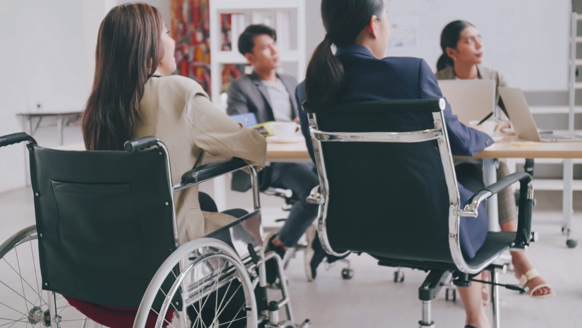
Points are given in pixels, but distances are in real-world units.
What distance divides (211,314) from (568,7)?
3180 millimetres

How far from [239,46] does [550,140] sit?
1786mm

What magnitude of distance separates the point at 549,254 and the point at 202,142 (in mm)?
2126

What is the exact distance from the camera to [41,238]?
131 cm

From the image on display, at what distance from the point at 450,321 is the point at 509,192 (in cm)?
60

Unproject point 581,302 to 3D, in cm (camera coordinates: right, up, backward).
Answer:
(113, -54, -217)

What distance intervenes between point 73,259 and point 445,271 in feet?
2.94

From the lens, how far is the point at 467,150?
55.0 inches

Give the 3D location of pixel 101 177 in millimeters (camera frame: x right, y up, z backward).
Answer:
(-405, -29, -1193)

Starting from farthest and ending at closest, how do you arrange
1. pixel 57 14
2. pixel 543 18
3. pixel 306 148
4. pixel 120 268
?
pixel 57 14 → pixel 543 18 → pixel 306 148 → pixel 120 268

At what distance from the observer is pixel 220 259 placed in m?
1.40

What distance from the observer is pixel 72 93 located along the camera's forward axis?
224 inches

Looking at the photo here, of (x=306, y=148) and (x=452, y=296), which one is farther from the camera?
(x=452, y=296)

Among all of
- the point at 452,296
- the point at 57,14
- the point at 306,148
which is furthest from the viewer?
the point at 57,14

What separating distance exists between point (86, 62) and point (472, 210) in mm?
5253

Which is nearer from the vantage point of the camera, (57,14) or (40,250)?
(40,250)

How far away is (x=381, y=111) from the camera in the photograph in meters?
1.25

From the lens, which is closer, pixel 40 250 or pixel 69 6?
pixel 40 250

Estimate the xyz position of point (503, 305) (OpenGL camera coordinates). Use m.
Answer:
(0.82, -0.55, -2.17)

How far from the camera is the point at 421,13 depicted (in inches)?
152

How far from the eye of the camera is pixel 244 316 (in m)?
1.68

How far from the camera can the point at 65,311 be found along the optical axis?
7.28 feet

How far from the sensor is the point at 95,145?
1.39 meters
